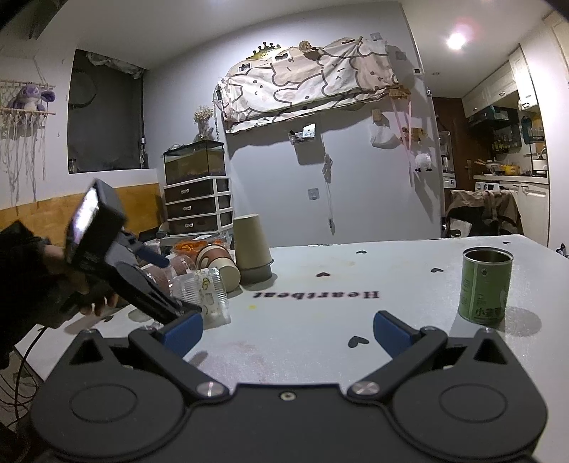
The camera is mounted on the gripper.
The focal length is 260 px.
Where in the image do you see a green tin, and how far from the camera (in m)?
x=485, y=285, 0.245 meters

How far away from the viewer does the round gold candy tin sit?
I can't see the round gold candy tin here.

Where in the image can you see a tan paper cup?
x=251, y=251

